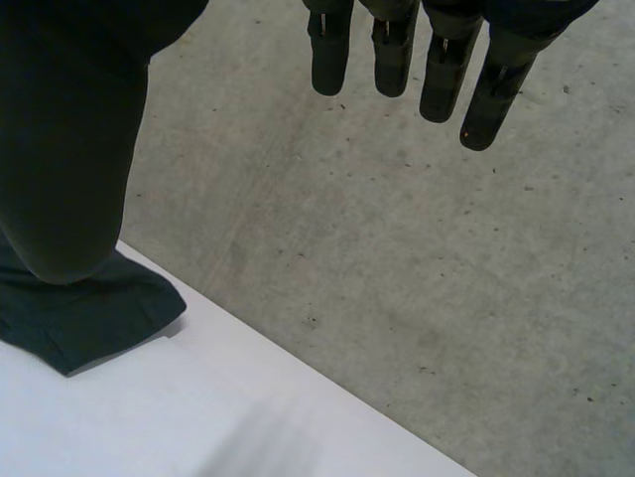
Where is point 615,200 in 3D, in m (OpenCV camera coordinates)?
(0.445, -0.052, 0.571)

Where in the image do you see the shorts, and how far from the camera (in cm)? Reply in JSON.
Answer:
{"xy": [90, 318], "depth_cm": 46.6}

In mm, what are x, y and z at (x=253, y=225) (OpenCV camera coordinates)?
(-110, -19, 717)

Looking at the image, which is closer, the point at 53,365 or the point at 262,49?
the point at 53,365

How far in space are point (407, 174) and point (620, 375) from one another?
444mm

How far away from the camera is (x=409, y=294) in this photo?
65.5cm

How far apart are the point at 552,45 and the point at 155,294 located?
0.68 meters

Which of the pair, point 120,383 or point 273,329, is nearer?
point 120,383

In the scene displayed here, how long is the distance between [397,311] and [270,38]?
521mm

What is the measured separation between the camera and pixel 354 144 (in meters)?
0.66

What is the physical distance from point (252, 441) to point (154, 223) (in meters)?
0.47

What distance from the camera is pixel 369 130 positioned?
651mm

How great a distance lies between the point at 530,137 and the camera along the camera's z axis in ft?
1.94

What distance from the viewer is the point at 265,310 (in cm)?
72.3

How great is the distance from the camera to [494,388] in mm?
633

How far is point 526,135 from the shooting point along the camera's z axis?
1.948ft

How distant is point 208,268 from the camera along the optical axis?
745mm
